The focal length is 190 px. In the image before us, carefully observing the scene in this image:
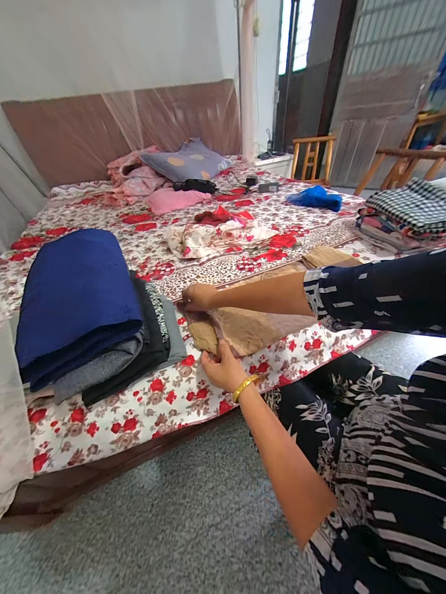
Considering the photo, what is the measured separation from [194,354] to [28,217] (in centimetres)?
186.6

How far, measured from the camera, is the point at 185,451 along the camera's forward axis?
2.282 feet

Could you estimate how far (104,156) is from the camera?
4.693 ft

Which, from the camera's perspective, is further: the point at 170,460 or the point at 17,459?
the point at 170,460

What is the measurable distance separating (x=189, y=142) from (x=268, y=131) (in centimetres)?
96.2

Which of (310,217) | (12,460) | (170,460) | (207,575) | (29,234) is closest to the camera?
(12,460)

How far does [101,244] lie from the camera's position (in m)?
0.397

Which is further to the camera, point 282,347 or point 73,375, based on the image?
point 282,347

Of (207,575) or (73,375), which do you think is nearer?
(73,375)

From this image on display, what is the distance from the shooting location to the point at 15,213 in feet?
4.497

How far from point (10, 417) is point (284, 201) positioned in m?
1.258

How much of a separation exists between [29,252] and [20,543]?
100.6cm

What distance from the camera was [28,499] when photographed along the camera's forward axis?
0.527m

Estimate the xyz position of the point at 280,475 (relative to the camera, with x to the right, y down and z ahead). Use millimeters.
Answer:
(76, 234, 252)

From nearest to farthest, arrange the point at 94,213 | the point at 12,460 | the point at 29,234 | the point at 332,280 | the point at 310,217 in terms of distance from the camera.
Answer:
the point at 332,280 → the point at 12,460 → the point at 310,217 → the point at 29,234 → the point at 94,213

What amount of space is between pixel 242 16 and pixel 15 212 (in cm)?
189.5

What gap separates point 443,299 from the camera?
20.5 centimetres

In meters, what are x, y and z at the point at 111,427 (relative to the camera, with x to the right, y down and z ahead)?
(-0.211, 0.247, 0.362)

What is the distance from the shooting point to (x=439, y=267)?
0.640 ft

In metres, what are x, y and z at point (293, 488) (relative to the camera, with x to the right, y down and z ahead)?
(0.089, 0.242, 0.242)

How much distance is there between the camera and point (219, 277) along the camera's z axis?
0.616 metres

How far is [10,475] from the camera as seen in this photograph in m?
0.306

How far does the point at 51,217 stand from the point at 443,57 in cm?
299.2
